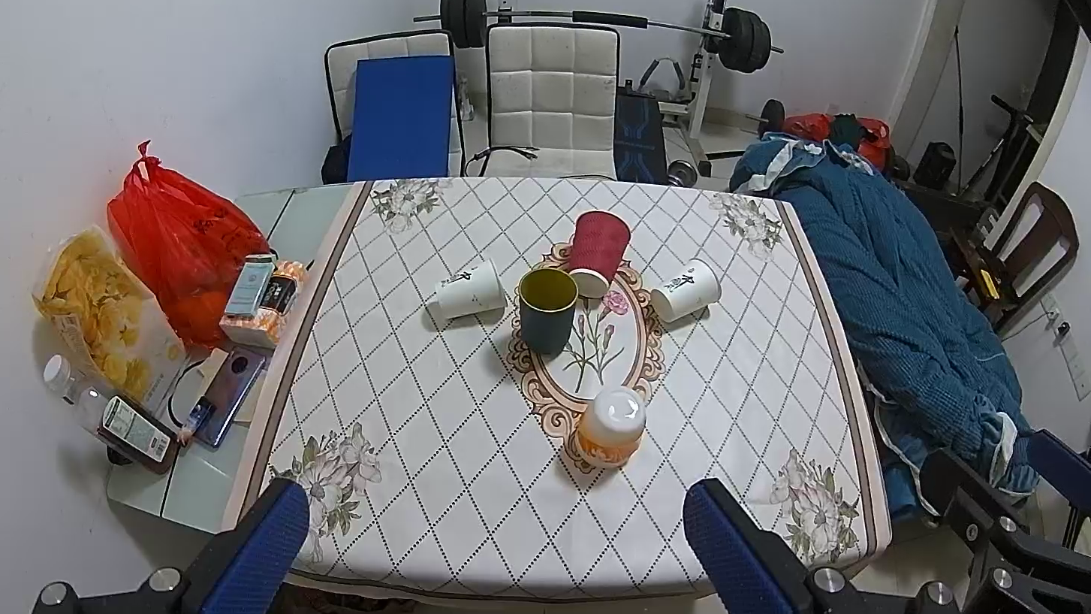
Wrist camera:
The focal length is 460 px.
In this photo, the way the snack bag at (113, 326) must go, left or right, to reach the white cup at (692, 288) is right.
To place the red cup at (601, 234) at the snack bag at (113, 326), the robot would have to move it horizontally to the left in the image.
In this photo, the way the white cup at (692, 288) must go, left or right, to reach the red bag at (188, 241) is left.
